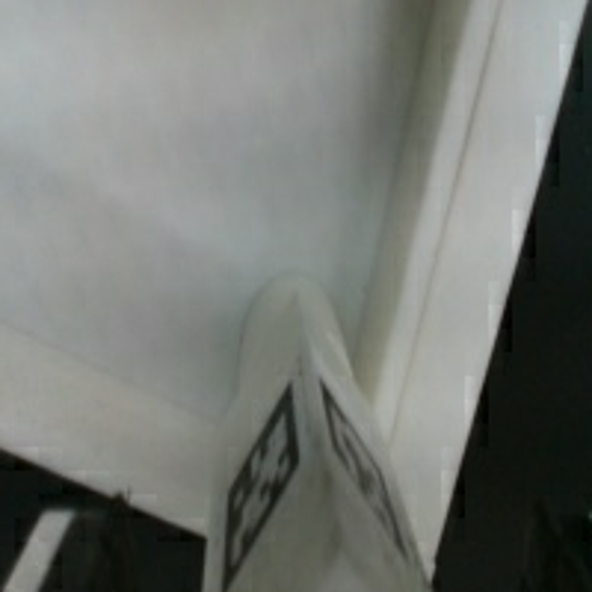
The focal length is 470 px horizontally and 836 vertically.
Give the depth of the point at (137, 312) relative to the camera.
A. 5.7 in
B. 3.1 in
A

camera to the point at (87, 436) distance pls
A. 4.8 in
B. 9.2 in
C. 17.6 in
A

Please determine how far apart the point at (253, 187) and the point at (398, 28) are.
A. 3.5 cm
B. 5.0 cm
B

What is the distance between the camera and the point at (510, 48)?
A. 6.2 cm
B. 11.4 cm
B

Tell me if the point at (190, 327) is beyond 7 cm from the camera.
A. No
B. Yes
B

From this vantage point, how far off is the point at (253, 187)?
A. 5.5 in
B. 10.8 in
A

